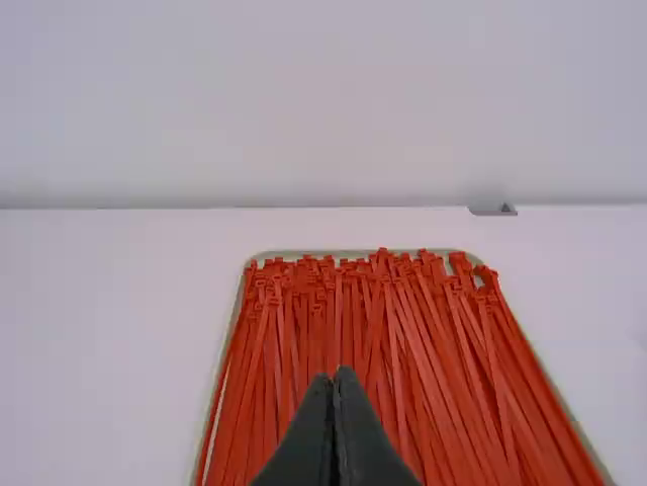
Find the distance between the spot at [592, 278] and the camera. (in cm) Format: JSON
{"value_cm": 43.0}
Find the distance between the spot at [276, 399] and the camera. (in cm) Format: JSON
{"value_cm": 29.1}
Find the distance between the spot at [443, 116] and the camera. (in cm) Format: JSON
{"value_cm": 53.2}
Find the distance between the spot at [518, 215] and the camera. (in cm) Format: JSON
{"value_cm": 55.3}
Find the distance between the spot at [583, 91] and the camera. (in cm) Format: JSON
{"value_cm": 52.3}
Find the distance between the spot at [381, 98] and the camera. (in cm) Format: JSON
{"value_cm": 51.6}
